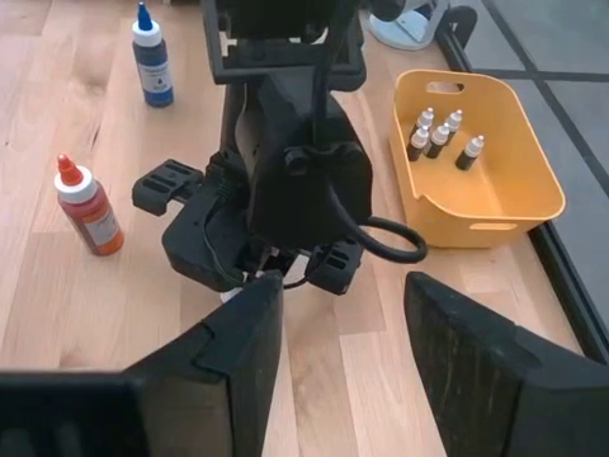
Determine if the end effector, advanced 20 centimeters along its pointing direction, would still be short of the yellow bin at (496, 196).

yes

How far left/right must the TCP travel to sit in line with the yellow bin at (496, 196)? Roughly is fine. Answer in a sentence.

Laterally, the yellow bin at (496, 196) lies away from the gripper tips by 21 centimeters right.

Please report the left/right offset of the orange-capped bottle at (81, 194) from the gripper. Roughly is fine. Answer in a sentence.

Taken left-right from the claw, the orange-capped bottle at (81, 194) is located 18 centimeters left.

How far in front of the tool tip does the orange-capped bottle at (81, 194) sit along the tool axis, ignoring sideways offset? Roughly is fine. Answer in a sentence.

In the pointing direction, the distance still to close between the jaws and the orange-capped bottle at (81, 194) is 21 centimeters.

